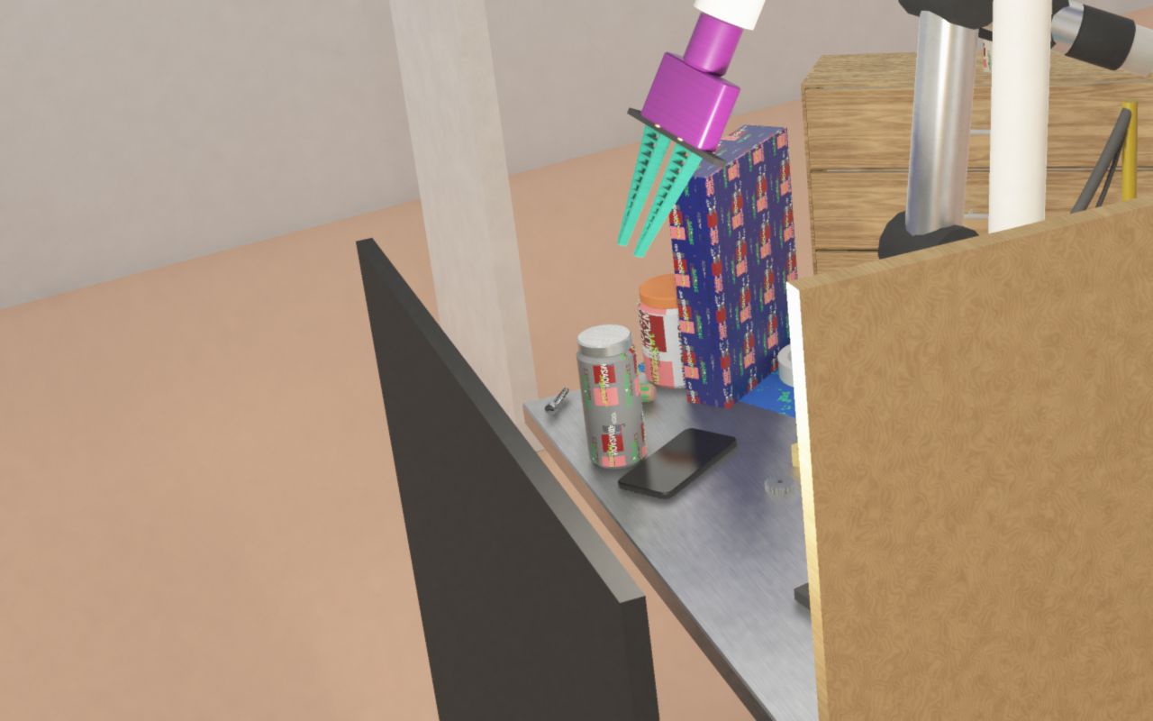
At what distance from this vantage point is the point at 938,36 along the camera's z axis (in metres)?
1.971

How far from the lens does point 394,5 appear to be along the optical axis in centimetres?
404.2

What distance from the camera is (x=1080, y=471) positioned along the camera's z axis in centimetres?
141.3

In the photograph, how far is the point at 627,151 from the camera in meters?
5.760

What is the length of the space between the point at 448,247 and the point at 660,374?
1943mm

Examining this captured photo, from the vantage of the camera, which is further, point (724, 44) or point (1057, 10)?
point (1057, 10)

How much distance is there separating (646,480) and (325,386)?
2447mm

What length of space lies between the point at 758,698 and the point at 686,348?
2.046 feet

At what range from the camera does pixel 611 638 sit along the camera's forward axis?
1.368 m

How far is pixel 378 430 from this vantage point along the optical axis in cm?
408.9

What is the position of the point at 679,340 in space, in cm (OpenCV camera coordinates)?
(12.4, -2.4, 219.2)

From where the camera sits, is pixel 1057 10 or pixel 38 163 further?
pixel 38 163

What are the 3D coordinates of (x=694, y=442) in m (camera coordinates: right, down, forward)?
(0.135, 0.093, 2.070)

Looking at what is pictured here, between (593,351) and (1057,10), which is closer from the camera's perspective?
(593,351)

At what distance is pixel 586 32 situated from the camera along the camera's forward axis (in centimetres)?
564.2

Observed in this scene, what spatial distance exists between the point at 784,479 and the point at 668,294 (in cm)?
32.4

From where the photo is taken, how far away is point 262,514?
3.782 meters
